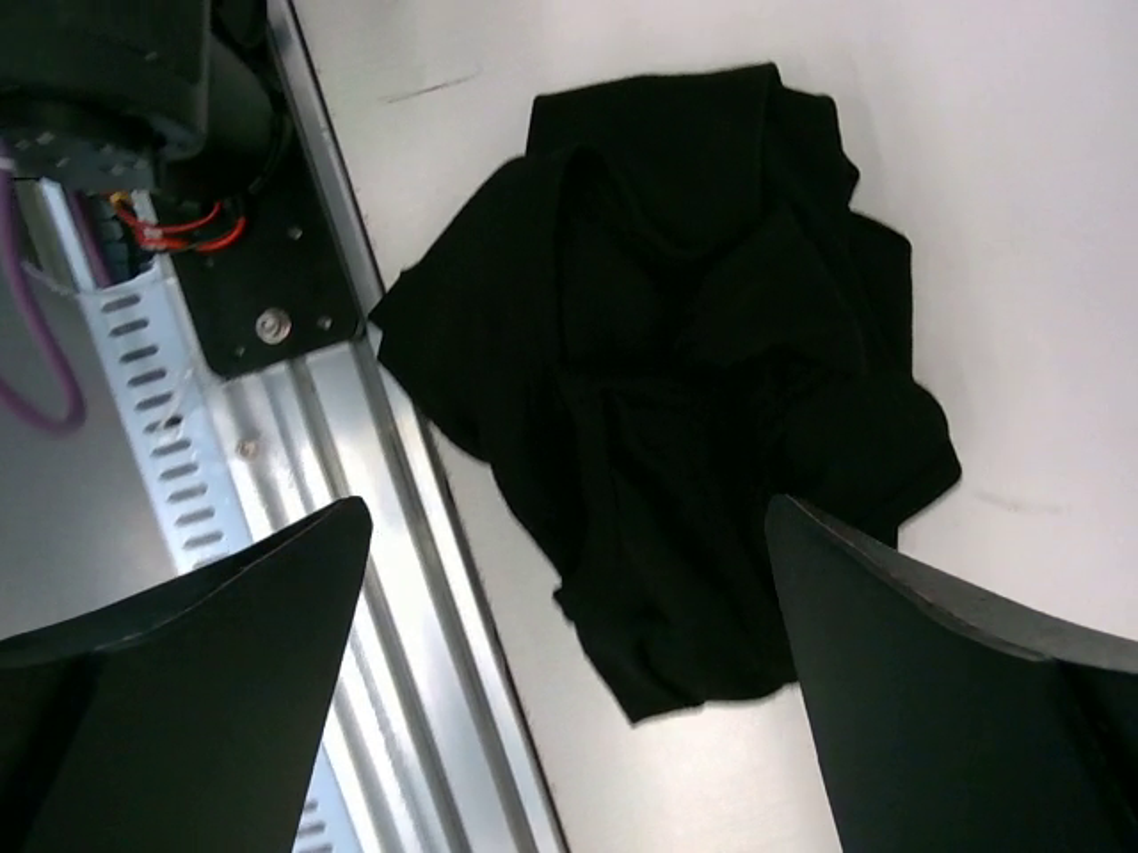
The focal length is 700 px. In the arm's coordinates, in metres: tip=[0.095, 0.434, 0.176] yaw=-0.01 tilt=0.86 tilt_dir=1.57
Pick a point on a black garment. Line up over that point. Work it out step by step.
Black garment: pixel (653, 324)
Going straight down, the gripper lands at: (573, 475)
Gap right in the image ≈ 0.029 m
Gap up in the image ≈ 0.055 m
Image right, in the arm's axes = (cos(yaw), sin(yaw)) = (cos(-0.01), sin(-0.01)) = (1.000, -0.010)
Image up, in the arm's axes = (-sin(yaw), cos(yaw)) = (0.010, 1.000)
Move = gap right * image right + gap up * image up = 0.029 * (1.000, -0.010) + 0.055 * (0.010, 1.000) = (0.030, 0.055) m
Goal = tip + move = (0.095, 0.434) + (0.030, 0.055) = (0.125, 0.489) m
Distance to move = sqrt(0.030^2 + 0.055^2) = 0.063 m
Lined up to begin with (within 0.02 m)? 0.063 >= 0.02, so no
